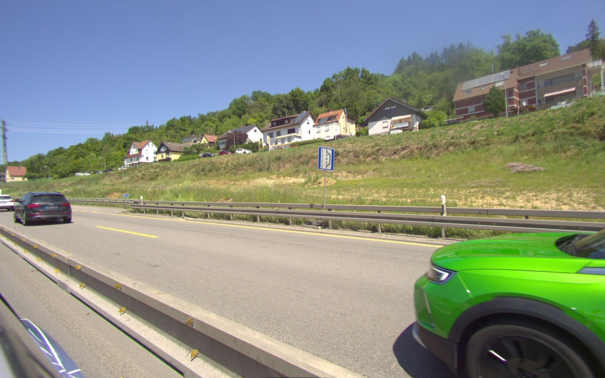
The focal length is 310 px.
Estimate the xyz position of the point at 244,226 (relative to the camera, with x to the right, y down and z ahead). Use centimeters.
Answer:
(-224, 159, 1334)

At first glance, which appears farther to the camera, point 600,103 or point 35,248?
point 600,103

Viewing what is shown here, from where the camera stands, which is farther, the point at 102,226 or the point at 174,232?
the point at 102,226

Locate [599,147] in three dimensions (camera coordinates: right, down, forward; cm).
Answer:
(2203, -284, 2293)

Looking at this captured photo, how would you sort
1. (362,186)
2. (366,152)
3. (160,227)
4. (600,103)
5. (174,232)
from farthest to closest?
(366,152)
(600,103)
(362,186)
(160,227)
(174,232)

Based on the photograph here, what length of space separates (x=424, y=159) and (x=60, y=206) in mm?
36382

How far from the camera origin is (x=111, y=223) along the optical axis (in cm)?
1649

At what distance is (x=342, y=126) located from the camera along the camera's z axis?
3010 inches

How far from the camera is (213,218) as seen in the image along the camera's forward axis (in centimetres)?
1659

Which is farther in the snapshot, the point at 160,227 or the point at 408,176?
the point at 408,176

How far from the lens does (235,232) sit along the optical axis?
38.2 feet

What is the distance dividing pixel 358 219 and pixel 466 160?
26.5 m

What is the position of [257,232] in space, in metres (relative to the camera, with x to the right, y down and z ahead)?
(-1.46, 1.59, 11.46)

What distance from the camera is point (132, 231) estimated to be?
12.6 meters

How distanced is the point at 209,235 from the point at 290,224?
11.5 feet

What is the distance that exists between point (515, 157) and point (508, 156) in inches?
34.8

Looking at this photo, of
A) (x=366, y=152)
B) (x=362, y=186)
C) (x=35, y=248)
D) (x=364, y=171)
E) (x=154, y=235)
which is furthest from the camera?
(x=366, y=152)

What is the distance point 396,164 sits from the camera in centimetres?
4067

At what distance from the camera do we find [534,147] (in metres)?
27.8

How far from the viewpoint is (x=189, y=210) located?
57.7 ft

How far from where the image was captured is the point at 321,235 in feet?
34.0

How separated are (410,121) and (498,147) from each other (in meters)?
33.3

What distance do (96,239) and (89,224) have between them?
276 inches
